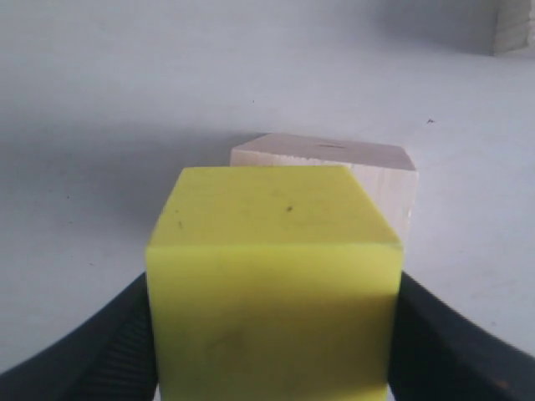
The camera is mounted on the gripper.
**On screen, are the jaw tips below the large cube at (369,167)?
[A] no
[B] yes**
B

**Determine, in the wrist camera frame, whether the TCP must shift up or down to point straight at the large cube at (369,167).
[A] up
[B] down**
A

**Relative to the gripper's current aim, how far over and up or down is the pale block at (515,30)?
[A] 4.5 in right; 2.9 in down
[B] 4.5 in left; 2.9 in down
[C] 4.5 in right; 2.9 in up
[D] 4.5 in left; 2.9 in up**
C

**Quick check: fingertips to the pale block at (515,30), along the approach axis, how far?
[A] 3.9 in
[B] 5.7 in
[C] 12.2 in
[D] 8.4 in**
A

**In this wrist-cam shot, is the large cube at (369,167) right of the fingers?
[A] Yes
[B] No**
A

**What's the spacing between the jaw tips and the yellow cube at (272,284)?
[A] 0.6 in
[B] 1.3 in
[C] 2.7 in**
B

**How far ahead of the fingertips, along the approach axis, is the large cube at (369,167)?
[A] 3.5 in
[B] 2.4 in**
B

